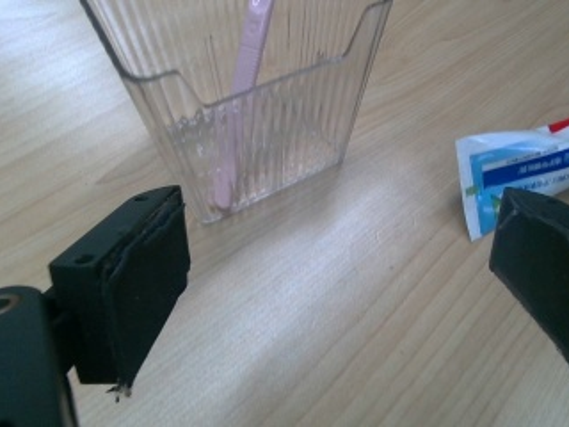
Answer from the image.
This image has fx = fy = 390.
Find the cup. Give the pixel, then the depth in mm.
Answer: column 296, row 114, 178 millimetres
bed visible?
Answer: no
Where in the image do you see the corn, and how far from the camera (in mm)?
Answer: not in this picture
